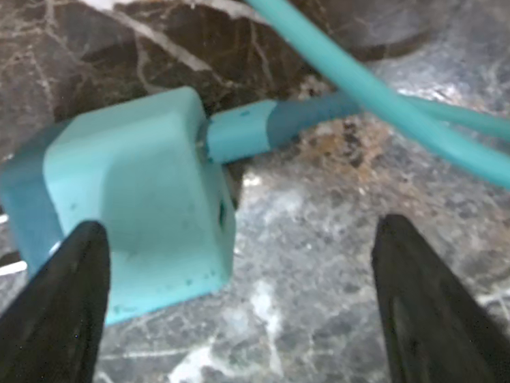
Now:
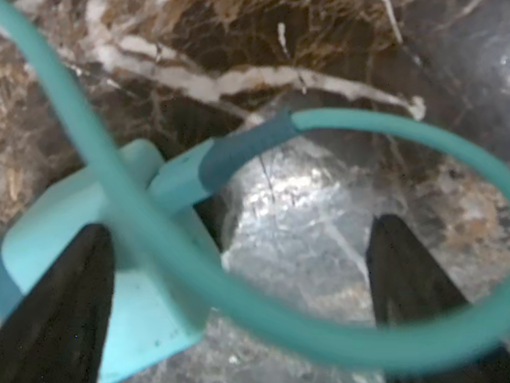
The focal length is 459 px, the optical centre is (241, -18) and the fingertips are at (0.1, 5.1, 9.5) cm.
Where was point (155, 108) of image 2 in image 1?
[48, 12]
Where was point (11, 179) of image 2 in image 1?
out of view
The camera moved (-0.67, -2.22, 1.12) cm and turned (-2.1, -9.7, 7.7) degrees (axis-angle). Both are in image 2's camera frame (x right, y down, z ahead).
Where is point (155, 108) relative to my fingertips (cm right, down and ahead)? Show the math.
Match in image 1: (48, 12)
Lens distortion: small
With the camera's turn undone = (48, 12) rotated by (2.1, 9.7, -7.7) degrees = (139, 13)
Disparity in y = 13 - 108 = -95 px
Pixels from centre = 13 - (-18) = 31 px
Depth = (focal length · move down - pixels from centre · move ahead) / disparity = (459 · (-2.22) - 31 · 1.12) / (-95) = (-1018.98 - 34.72) / (-95) = -1053.7 / (-95) = 11.1 cm
Right of the camera = (x - centre x) · depth / focal length = (155 - 241) · 11.1 / 459 = -2.1 cm
Down from the camera = (y - centre y) · depth / focal length = (108 - (-18)) · 11.1 / 459 = 3.0 cm
Offset = (right, down, depth) - fingertips = (-2.1, 3.0, 11.1) - (0.1, 5.1, 9.5) = (-2.2, -2.1, 1.6) cm
Between the fingers? no
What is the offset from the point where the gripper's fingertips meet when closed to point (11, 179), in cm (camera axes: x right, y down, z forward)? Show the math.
Match in image 1: out of view, so can't triangulate
Depth ≈ 13.4 cm
Right of the camera ≈ -6.8 cm
Down from the camera ≈ 5.4 cm
Offset = (right, down, depth) - fingertips = (-6.8, 5.4, 13.4) - (0.1, 5.1, 9.5) = (-6.9, 0.3, 3.9) cm
Between the fingers? no
